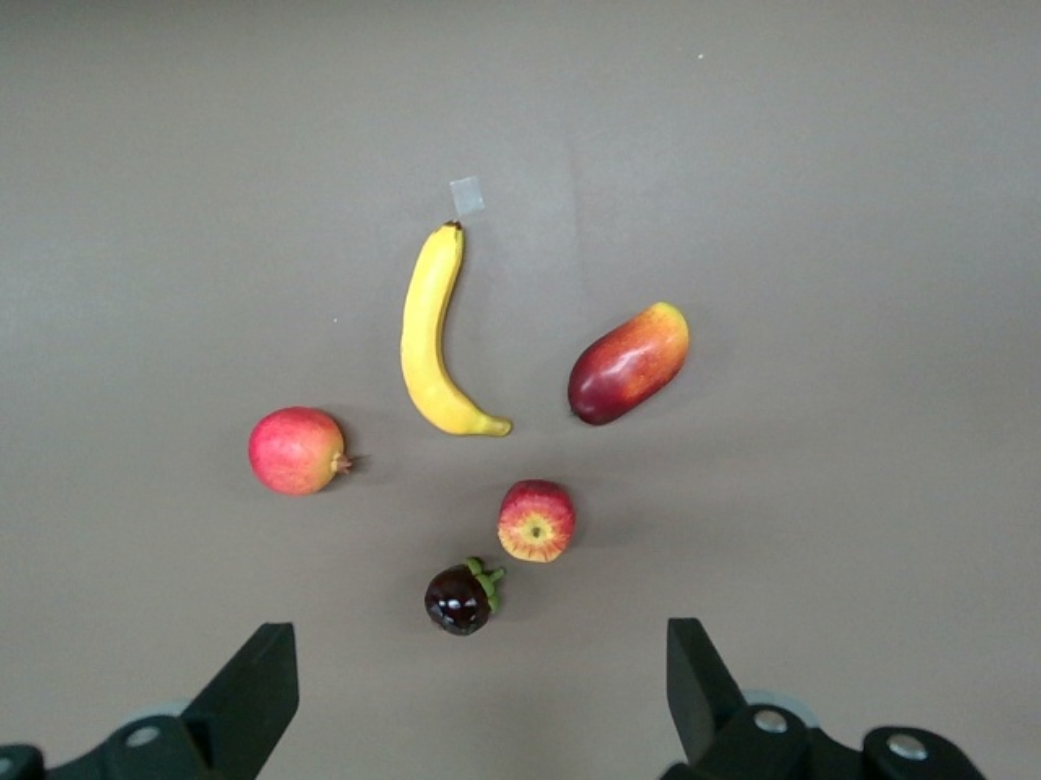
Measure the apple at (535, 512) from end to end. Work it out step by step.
Actual size ≈ 6.8 cm
Edges: (535, 480), (535, 561)
Apparent size = 561 - 480 = 81 px
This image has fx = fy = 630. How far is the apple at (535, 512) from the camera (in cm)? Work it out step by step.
Depth = focal length · actual size / apparent size = 630 · 6.8 / 81 = 52.9 cm
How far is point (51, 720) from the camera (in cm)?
64.1
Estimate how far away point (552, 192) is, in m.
0.545
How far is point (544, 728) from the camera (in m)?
0.619
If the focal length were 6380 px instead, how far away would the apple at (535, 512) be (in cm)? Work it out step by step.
Depth = focal length · actual size / apparent size = 6380 · 6.8 / 81 = 535.6 cm
